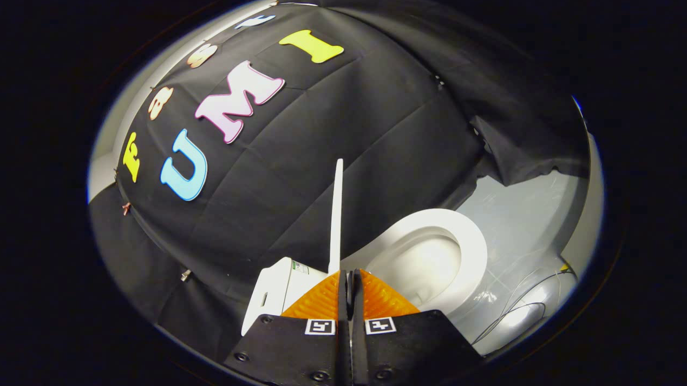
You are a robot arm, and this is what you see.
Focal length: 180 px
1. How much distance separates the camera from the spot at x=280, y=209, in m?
0.700 meters.
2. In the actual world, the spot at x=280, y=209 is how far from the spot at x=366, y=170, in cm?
39.7 centimeters.
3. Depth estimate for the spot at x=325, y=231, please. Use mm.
759 millimeters.
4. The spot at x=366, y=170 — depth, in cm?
70.5 centimeters.
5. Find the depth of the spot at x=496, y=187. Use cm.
62.4 centimeters.
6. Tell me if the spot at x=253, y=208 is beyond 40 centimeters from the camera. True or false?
True.
